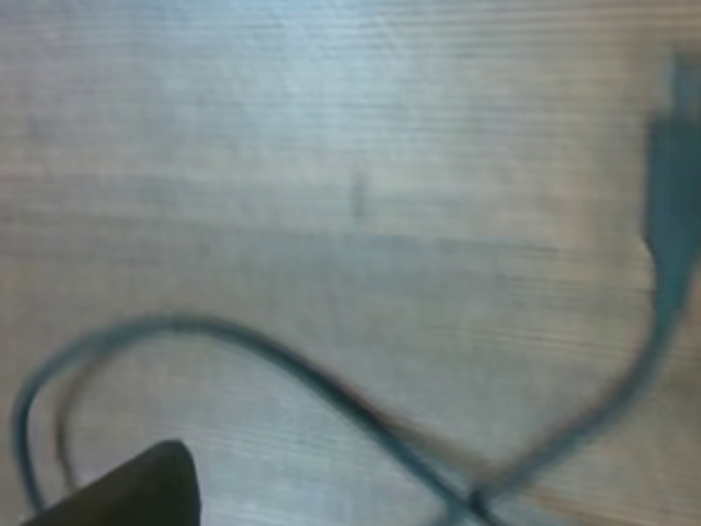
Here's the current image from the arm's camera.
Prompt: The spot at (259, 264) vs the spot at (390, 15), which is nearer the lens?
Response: The spot at (390, 15).

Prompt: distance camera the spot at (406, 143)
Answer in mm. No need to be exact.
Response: 173 millimetres.

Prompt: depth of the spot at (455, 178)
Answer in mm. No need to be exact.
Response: 169 millimetres.

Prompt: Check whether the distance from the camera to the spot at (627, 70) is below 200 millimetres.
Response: Yes.

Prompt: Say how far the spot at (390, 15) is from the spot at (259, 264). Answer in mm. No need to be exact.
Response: 72 millimetres.

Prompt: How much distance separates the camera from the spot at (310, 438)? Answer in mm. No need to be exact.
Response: 206 millimetres.

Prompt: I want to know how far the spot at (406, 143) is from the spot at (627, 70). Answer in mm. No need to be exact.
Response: 53 millimetres.

